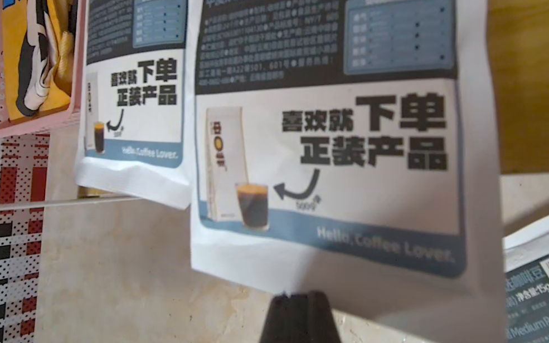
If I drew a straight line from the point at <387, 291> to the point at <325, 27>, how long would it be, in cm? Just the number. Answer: 6.9
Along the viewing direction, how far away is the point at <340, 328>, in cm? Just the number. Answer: 29.5
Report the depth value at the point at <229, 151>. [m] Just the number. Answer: 0.127
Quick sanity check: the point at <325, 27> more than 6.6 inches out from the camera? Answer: no
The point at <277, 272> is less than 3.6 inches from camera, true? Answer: no
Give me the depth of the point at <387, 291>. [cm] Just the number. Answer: 9.8
